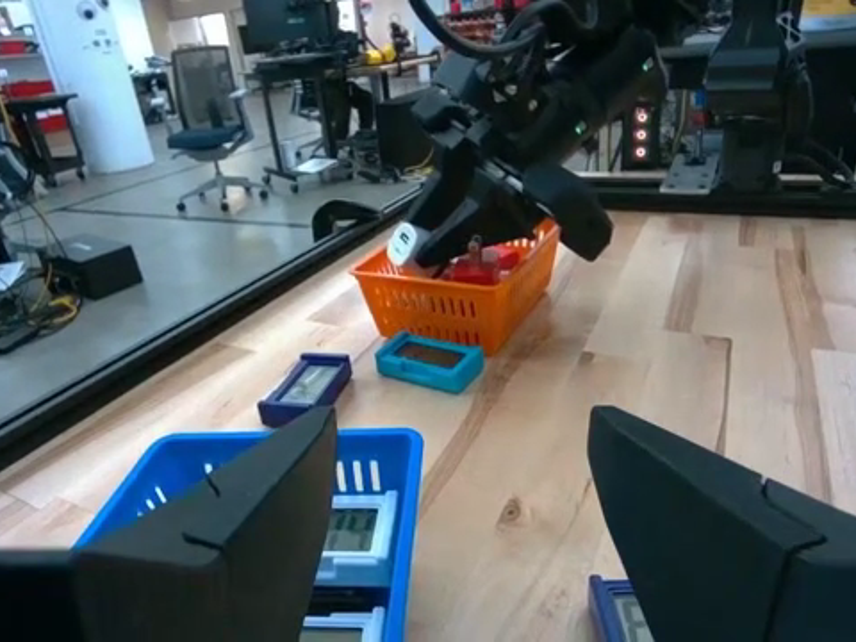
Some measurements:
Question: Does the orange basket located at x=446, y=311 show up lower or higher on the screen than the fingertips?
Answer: Higher

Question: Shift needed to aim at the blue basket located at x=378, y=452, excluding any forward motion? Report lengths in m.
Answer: 0.025 meters to the left / 0.072 meters down

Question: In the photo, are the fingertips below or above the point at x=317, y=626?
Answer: Above

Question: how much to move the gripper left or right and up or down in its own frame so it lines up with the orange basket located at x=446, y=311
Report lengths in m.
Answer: 0.011 meters to the right / 0.065 meters down

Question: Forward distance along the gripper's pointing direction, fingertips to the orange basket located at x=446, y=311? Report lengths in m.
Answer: Approx. 0.265 meters

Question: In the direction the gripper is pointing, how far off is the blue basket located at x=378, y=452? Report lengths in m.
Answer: Approx. 0.106 meters

